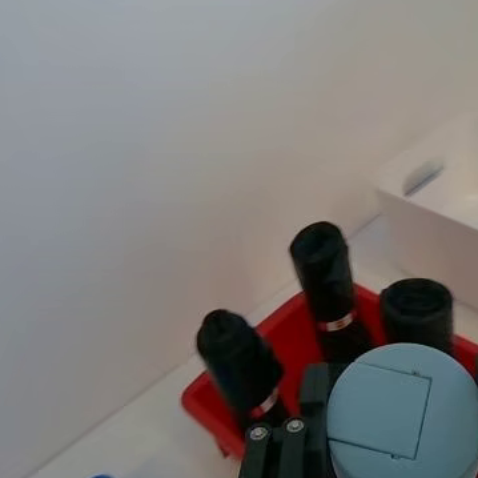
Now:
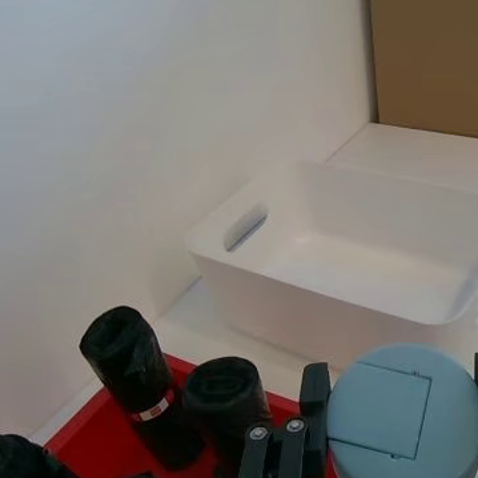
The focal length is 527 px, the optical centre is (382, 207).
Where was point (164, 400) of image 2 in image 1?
[349, 315]
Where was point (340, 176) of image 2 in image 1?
out of view
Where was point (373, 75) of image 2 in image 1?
out of view
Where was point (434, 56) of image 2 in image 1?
out of view
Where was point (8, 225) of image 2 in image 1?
[230, 142]
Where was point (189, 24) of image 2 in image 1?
out of view
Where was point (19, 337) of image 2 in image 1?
[226, 243]
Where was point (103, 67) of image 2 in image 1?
[319, 6]
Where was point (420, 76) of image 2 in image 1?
out of view
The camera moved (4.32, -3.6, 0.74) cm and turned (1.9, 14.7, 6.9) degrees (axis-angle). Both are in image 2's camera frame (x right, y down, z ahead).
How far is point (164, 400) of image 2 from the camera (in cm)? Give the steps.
Match in image 1: (349, 315)
Lens distortion: small
Corrected for the turn = (349, 315) rotated by (-1.9, -14.7, -6.9) degrees = (223, 351)
Parallax in x = 223 - 164 = 59 px
Pixels from centre = 223 - 382 = -159 px
Depth = (focal length * move right - pixels from centre * move ahead) / parallax = (527 * 4.32 - (-159) * 0.74) / 59 = (2276.64 - (-117.66)) / 59 = 2394.3 / 59 = 40.6 cm
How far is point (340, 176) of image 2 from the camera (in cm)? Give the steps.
Match in image 1: out of view, so can't triangulate
Estimated depth ≈ 63.0 cm
